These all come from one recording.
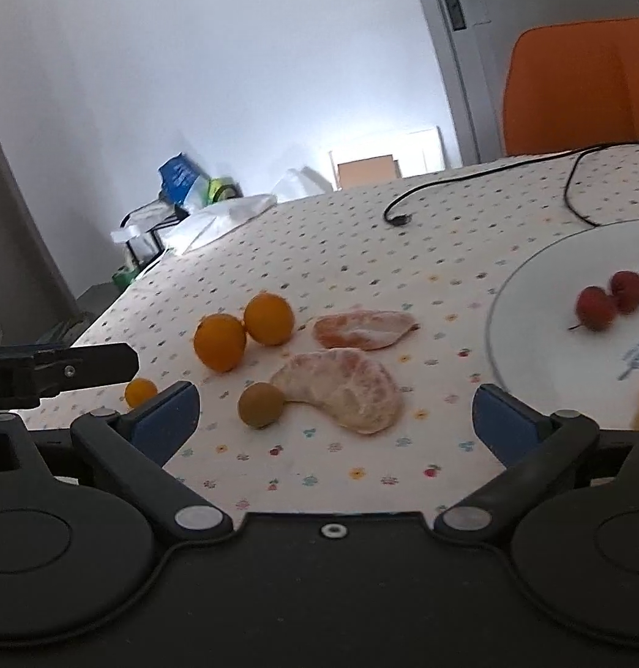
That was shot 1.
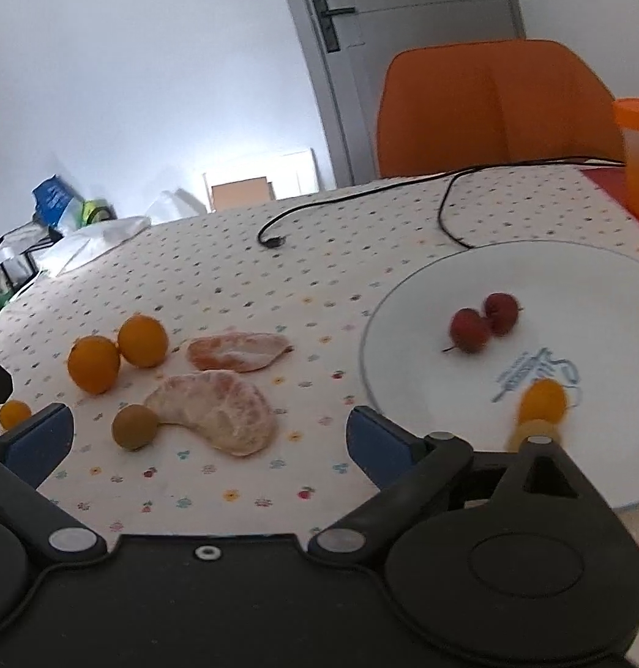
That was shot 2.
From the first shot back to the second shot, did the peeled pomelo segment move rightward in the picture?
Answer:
no
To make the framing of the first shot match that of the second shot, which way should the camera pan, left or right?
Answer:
right
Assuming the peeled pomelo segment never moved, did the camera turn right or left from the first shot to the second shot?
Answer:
right
